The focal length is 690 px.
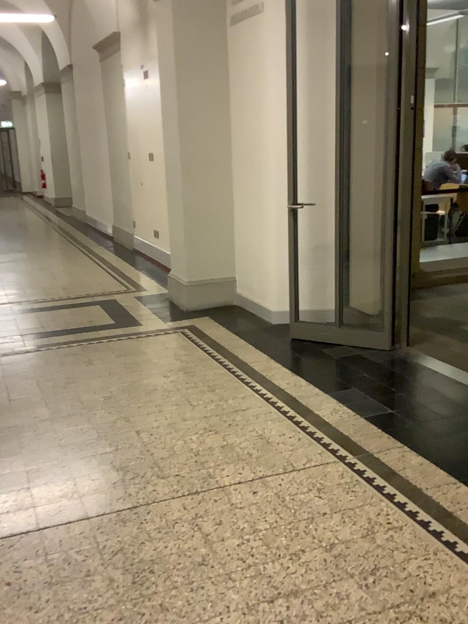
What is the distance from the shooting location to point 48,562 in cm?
262

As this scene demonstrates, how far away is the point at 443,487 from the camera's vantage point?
3059 mm

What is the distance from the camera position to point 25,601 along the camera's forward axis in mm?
2400

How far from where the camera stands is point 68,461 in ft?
11.3

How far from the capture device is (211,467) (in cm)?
335

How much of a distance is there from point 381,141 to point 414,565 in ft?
10.4

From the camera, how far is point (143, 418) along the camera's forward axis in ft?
13.0

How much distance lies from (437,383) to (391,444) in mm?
977

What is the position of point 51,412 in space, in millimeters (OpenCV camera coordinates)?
(-1073, 591, 4072)

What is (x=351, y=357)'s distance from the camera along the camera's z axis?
491 centimetres

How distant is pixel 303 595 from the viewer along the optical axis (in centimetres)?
239

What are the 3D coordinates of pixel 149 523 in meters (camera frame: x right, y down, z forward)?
(-0.35, 0.88, 2.87)

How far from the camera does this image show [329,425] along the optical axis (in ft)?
12.4

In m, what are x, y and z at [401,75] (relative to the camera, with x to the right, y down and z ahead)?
(1.13, -1.59, 4.63)
